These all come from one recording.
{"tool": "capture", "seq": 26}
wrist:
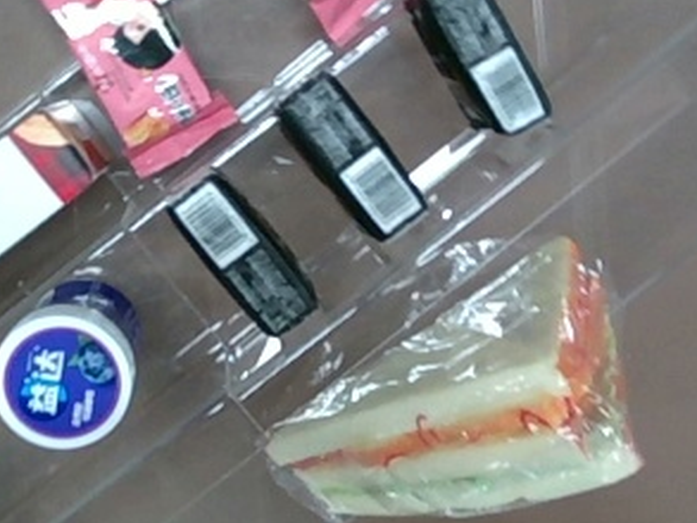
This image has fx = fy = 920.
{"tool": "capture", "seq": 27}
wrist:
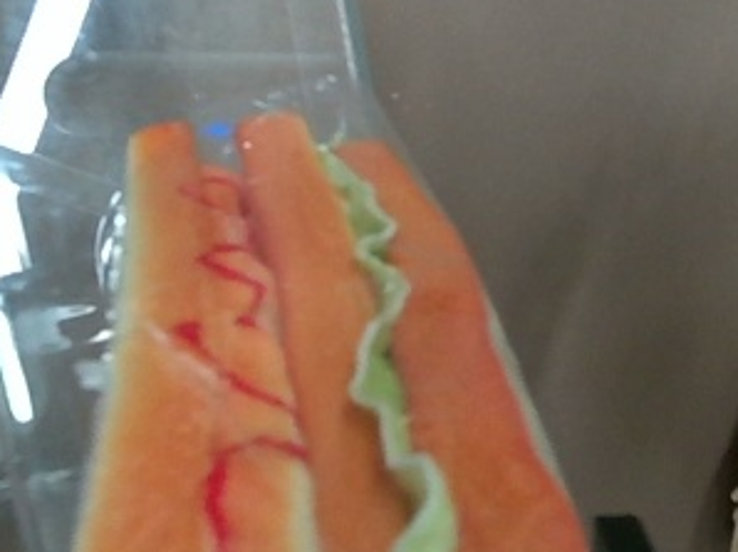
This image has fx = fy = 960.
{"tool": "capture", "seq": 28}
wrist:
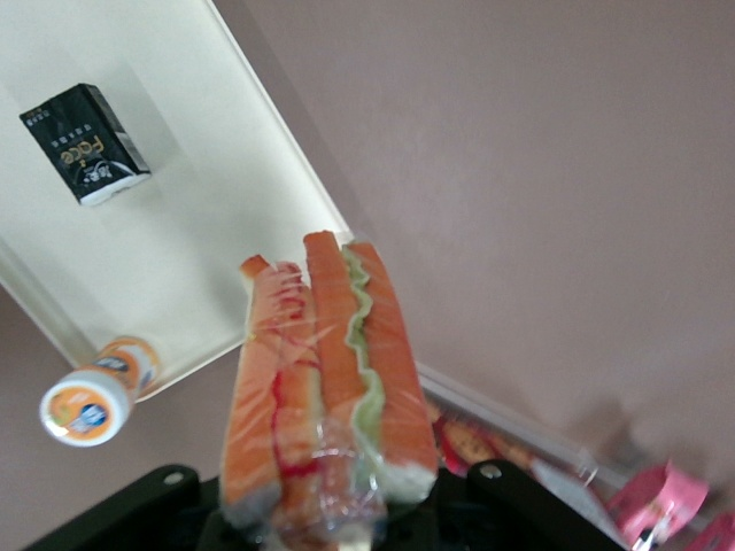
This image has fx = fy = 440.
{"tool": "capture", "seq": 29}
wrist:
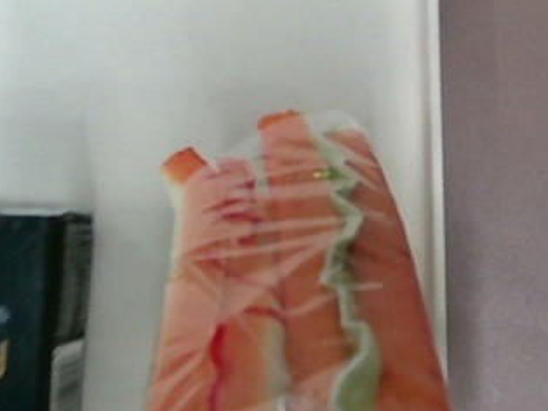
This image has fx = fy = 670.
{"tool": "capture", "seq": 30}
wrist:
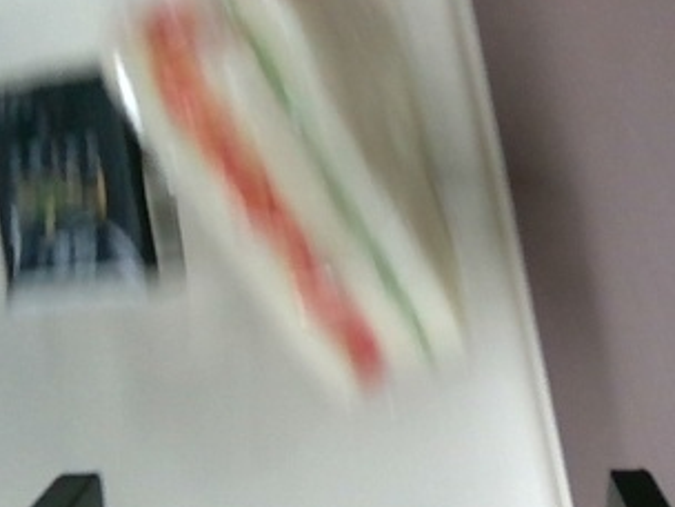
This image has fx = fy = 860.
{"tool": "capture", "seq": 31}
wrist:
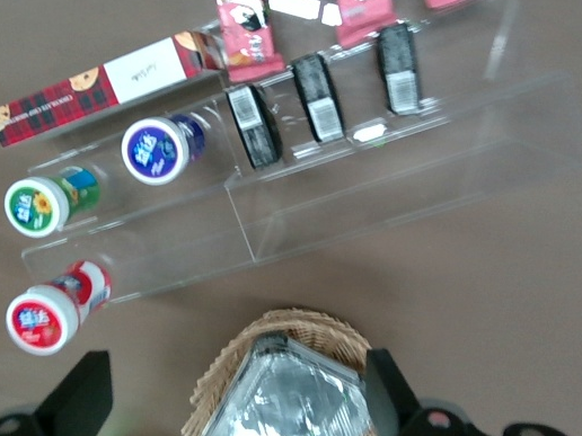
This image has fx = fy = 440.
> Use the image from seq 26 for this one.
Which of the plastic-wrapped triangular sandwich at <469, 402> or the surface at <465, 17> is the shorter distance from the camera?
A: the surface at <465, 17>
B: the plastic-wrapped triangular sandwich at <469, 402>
B: the plastic-wrapped triangular sandwich at <469, 402>
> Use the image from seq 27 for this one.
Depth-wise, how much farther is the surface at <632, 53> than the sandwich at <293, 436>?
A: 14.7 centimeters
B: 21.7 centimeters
B: 21.7 centimeters
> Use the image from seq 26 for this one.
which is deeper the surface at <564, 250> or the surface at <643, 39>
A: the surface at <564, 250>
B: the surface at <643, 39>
B: the surface at <643, 39>
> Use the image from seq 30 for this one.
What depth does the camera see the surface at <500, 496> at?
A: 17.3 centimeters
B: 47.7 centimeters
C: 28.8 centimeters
C: 28.8 centimeters
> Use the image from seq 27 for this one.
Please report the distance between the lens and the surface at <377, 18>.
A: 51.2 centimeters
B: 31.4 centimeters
B: 31.4 centimeters
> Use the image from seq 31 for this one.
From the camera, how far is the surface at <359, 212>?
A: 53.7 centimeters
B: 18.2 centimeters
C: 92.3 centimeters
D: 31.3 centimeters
A: 53.7 centimeters
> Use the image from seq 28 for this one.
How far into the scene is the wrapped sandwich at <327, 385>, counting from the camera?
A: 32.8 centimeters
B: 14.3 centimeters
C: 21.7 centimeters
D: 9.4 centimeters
D: 9.4 centimeters
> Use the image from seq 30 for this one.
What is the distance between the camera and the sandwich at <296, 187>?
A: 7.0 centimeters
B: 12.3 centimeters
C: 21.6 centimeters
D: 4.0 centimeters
C: 21.6 centimeters
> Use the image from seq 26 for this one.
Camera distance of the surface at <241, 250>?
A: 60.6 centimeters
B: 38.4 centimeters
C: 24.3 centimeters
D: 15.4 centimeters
B: 38.4 centimeters
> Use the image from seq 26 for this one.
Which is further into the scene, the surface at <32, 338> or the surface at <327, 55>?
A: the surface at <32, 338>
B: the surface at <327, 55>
B: the surface at <327, 55>
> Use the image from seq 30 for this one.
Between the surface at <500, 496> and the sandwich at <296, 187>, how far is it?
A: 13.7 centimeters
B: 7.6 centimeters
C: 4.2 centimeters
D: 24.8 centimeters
A: 13.7 centimeters
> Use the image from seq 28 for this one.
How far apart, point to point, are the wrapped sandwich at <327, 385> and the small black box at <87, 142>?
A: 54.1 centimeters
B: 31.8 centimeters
B: 31.8 centimeters
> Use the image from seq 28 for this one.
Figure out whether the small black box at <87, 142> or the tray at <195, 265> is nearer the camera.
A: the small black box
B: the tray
A: the small black box
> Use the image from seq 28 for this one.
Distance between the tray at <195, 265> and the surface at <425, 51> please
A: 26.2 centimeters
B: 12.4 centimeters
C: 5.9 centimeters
A: 26.2 centimeters
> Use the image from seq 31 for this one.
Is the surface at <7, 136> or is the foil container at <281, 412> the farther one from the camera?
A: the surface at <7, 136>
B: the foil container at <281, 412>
B: the foil container at <281, 412>
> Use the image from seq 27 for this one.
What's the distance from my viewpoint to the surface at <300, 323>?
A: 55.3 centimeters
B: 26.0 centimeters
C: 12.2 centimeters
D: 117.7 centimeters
C: 12.2 centimeters
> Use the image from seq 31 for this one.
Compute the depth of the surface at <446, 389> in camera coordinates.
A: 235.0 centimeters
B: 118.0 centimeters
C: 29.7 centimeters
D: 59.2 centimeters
D: 59.2 centimeters
